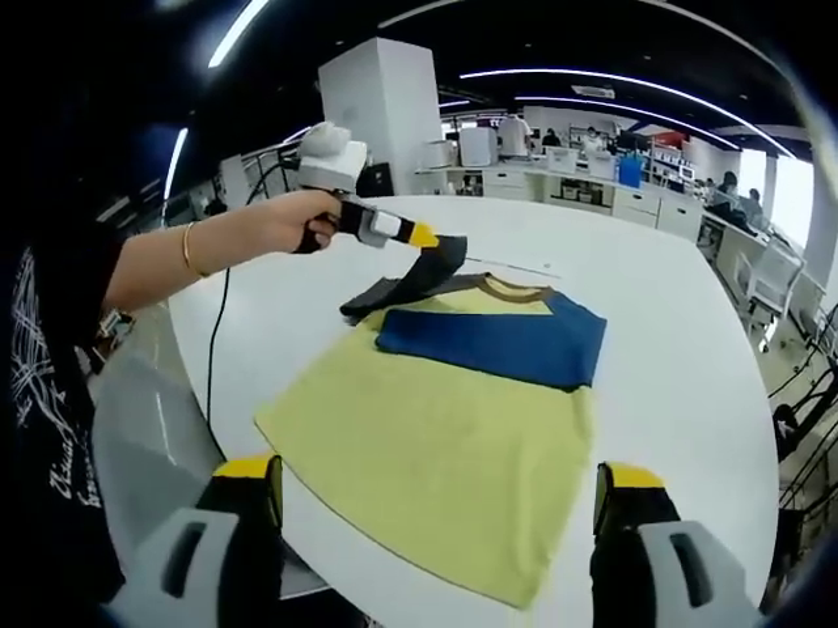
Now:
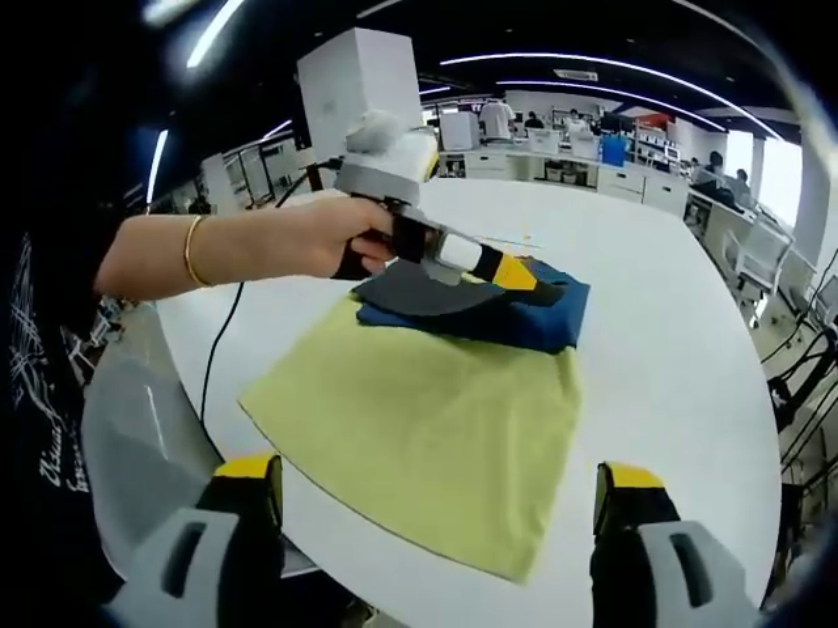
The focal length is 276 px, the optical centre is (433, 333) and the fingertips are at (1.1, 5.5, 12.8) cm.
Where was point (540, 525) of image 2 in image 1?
[546, 555]
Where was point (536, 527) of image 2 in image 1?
[543, 557]
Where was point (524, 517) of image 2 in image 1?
[531, 547]
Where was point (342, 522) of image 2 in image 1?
[354, 545]
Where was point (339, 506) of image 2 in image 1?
[350, 529]
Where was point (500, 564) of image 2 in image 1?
[507, 592]
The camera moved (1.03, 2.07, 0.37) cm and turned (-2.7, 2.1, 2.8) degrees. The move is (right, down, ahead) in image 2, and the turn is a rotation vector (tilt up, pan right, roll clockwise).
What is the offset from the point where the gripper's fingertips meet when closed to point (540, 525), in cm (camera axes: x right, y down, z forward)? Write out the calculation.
Same point in image 1: (546, 555)
Lens distortion: too large to triangulate
Estimated depth ≈ 16.5 cm
Right of the camera ≈ 8.3 cm
Down from the camera ≈ 14.9 cm
Offset = (right, down, depth) - fingertips = (8.3, 14.9, 16.5) - (1.1, 5.5, 12.8) = (7.2, 9.4, 3.7) cm
Would the fingertips close on that exact spot? no
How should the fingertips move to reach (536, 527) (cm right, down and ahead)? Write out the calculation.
Same point in image 1: (543, 557)
Lens distortion: too large to triangulate
Estimated depth ≈ 16.4 cm
Right of the camera ≈ 8.0 cm
Down from the camera ≈ 15.0 cm
Offset = (right, down, depth) - fingertips = (8.0, 15.0, 16.4) - (1.1, 5.5, 12.8) = (6.9, 9.5, 3.6) cm
Would the fingertips close on that exact spot? no
